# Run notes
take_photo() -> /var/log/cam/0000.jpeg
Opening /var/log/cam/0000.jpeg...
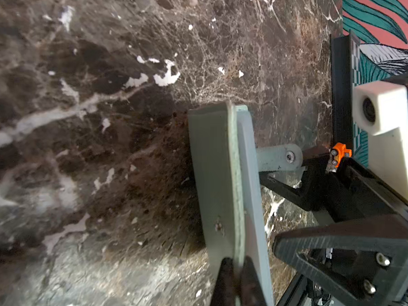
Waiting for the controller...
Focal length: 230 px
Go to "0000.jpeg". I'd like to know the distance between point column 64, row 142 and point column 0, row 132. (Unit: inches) roughly 0.8 inches
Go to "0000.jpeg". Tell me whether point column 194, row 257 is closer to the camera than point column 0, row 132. no
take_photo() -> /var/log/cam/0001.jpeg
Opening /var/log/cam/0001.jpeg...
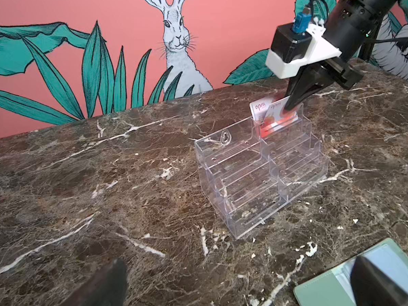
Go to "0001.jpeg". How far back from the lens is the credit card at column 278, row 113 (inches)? roughly 14.1 inches
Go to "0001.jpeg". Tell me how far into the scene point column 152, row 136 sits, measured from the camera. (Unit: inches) roughly 20.0 inches
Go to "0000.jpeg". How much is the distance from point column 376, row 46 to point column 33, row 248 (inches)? roughly 29.0 inches
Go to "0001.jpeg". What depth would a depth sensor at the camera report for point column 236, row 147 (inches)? roughly 13.6 inches
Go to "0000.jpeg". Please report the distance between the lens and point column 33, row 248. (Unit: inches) roughly 4.3 inches
